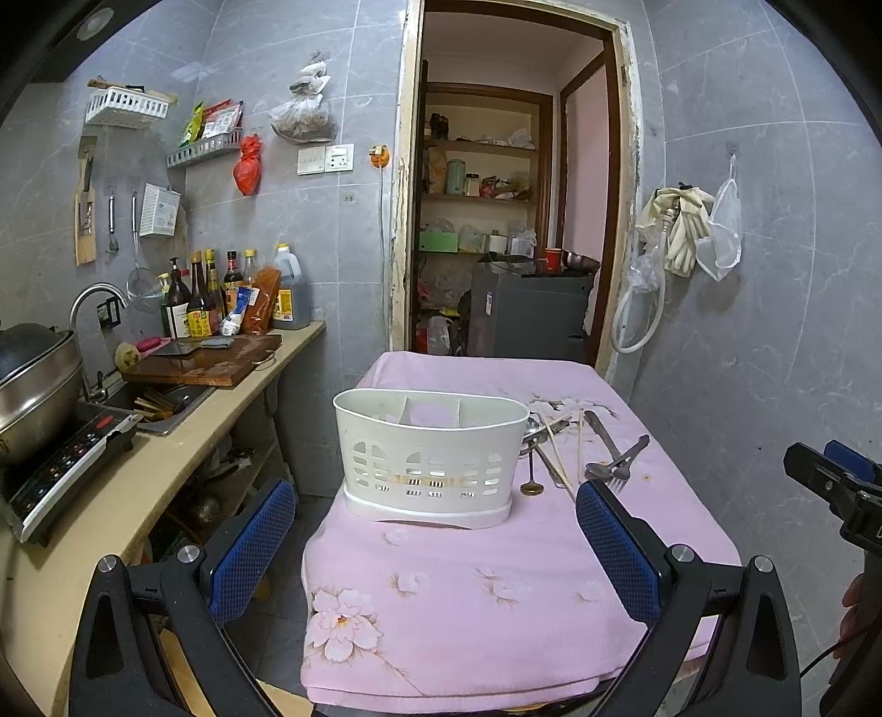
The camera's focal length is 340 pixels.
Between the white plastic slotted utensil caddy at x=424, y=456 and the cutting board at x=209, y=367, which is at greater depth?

the cutting board

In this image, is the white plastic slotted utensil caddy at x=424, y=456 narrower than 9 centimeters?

nope

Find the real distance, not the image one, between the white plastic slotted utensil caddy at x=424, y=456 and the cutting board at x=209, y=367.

approx. 56.6 centimeters

